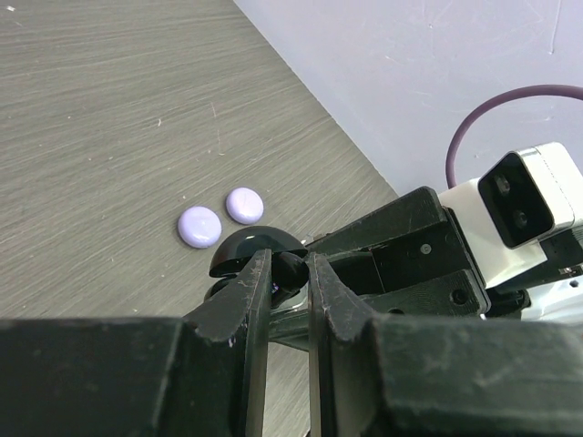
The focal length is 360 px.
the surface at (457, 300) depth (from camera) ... 18 centimeters
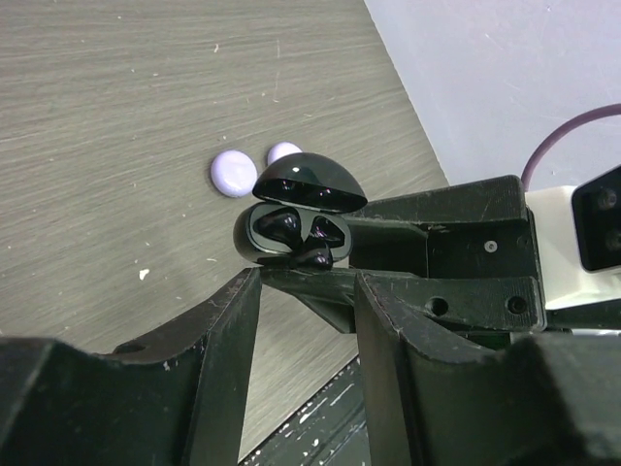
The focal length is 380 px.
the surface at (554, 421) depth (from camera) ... 3 centimeters
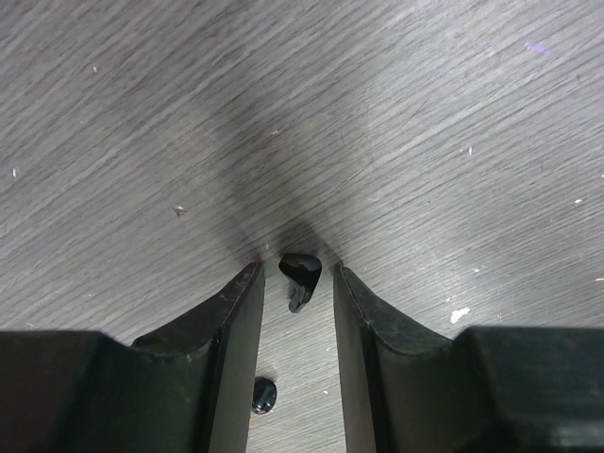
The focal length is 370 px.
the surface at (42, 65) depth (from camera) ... 10 centimeters
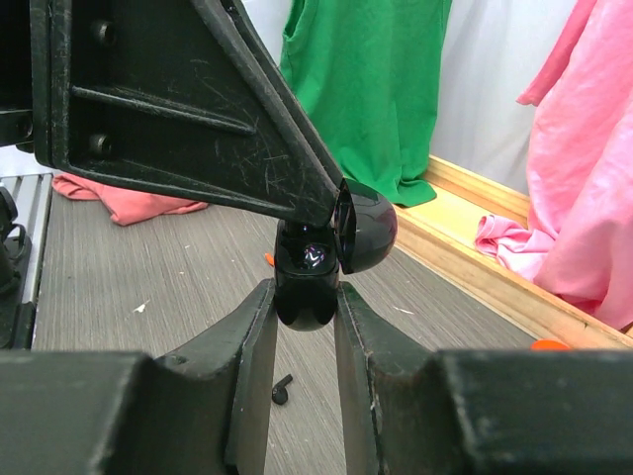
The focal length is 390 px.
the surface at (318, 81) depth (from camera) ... 61 centimeters
